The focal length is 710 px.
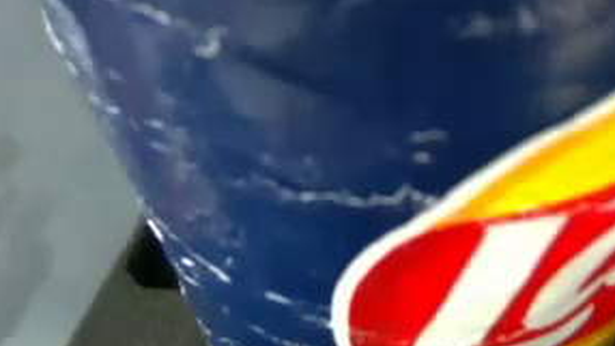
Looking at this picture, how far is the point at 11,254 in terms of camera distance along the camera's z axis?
286mm

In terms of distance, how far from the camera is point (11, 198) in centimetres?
29.9

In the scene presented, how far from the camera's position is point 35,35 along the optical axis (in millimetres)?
345

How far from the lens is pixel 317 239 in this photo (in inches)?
2.13

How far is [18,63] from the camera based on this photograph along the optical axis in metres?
0.336

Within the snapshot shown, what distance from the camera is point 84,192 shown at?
29.5 cm

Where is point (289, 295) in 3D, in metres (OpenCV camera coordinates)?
(-0.002, 0.010, 0.061)

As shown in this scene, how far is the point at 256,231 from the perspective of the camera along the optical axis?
0.183ft

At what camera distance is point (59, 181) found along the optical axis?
0.984ft

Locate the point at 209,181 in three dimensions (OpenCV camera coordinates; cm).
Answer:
(-0.7, 0.1, 5.3)

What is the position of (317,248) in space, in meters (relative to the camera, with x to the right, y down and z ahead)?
(0.001, 0.006, 0.055)

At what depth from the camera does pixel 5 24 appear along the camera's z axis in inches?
13.83
